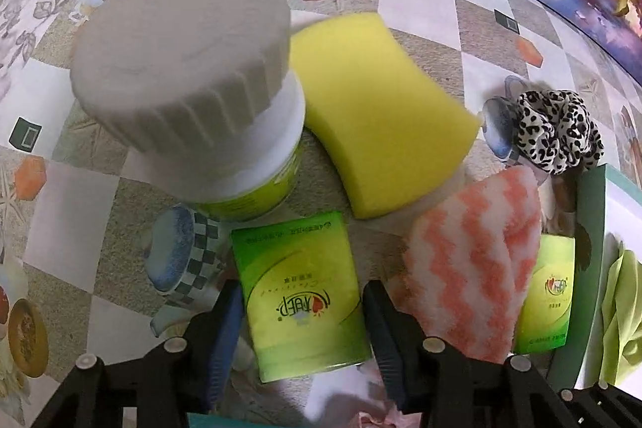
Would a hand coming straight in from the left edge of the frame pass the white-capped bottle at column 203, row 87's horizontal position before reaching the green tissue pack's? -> Yes.
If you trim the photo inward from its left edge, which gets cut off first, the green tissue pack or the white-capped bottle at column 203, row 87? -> The white-capped bottle.
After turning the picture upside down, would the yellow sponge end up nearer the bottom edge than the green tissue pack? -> Yes.
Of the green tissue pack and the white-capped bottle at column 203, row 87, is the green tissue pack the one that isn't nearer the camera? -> Yes.
